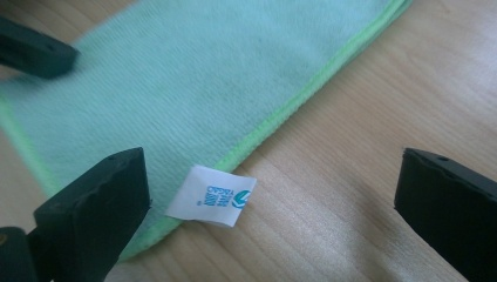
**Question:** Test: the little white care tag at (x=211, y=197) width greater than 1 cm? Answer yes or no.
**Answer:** yes

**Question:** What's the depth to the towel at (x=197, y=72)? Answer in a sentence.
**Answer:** It's about 13.4 cm away.

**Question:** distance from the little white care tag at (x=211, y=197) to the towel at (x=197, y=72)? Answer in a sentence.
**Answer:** They're about 6.9 cm apart.

